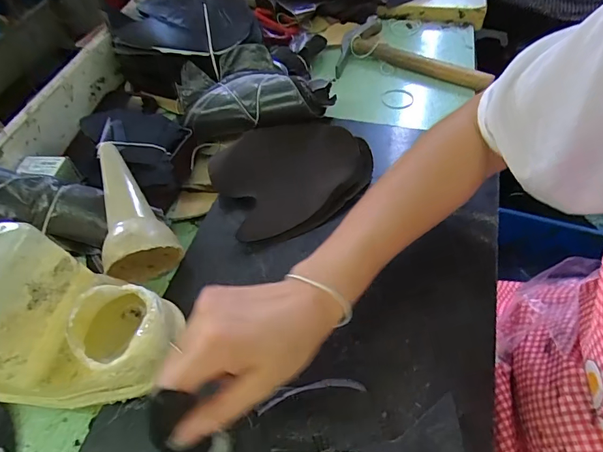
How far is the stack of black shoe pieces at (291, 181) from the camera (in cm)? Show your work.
Opposite edges: (208, 173), (372, 173)
True span: about 18.1 cm
Apparent span = 372 - 208 = 164 px
Focal length: about 410 px
Distance = focal length * true span / apparent span = 410 * 18.1 / 164 = 45.3 cm
